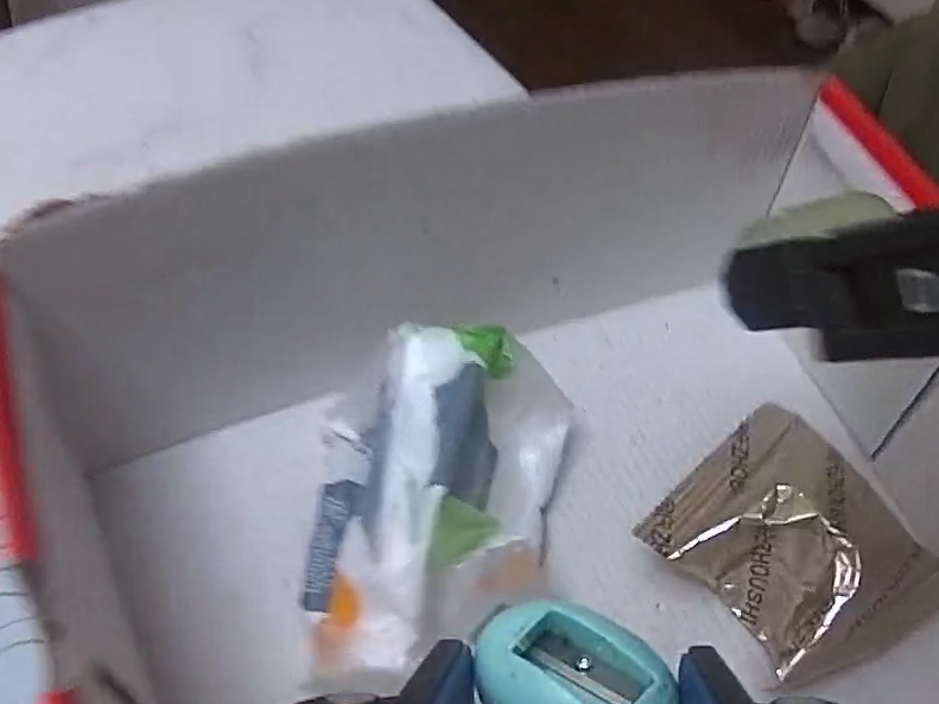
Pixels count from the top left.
Stitching this image onto the left end of a panorama, would the red-and-white cardboard box at column 169, row 336 sit nearer the stitch line than the far edge?
=> No.
For a narrow frame that holds only half the photo, right or left, which half should go in so the part of the red-and-white cardboard box at column 169, row 336 is included?
=> Left.
Between saying the foil packet at column 775, row 524 is on the photo's right and saying it is on the photo's left, which is accurate, the first or the second?
=> The first.
